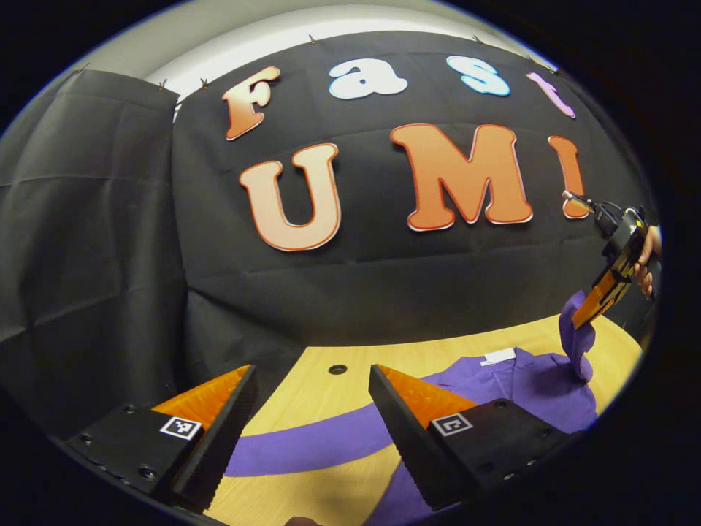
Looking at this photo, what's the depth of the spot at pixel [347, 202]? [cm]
64.2 cm
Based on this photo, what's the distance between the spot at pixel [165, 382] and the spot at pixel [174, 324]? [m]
0.258 m
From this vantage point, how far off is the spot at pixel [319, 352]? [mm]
778 mm
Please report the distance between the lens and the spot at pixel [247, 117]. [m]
0.604 m
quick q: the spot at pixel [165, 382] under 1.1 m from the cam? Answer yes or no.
yes
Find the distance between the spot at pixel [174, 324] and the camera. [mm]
648 mm
